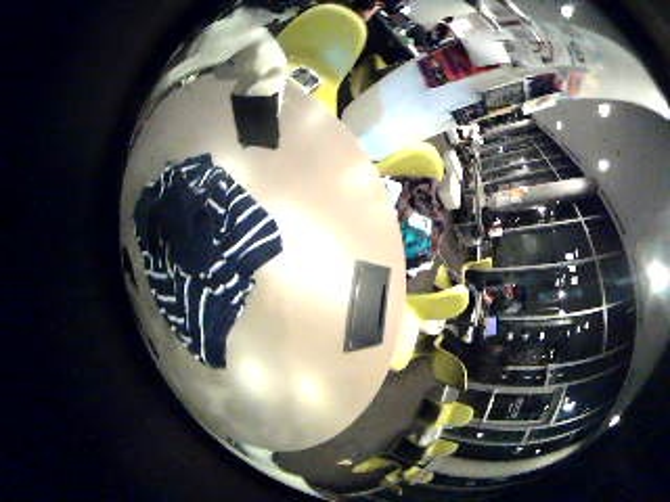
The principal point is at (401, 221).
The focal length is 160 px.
What depth does the camera see point (292, 306) at? Round it. Spell it out. twenty-three centimetres
How far into the scene is point (478, 321), counting from the camera? Round it. Spell it out. one hundred forty-two centimetres
Please tell me the depth of point (449, 86) as seen from the camera. Round it. Spell it out. seventy centimetres
Say how far point (432, 310) is from point (430, 346). Round it. Spell it out. one hundred twenty-one centimetres
How far away from the viewer does point (438, 329) sit? Round it. Spell it out. one hundred forty centimetres
Which one is deeper in the image, point (430, 346) or point (493, 168)? point (493, 168)
How far away does point (432, 310) sit from the point where this was shot? Round it. Spell it out. eighty-nine centimetres
Between point (292, 306) and point (478, 321), what's the distance? Round it. Spell it out. one hundred eighty-three centimetres
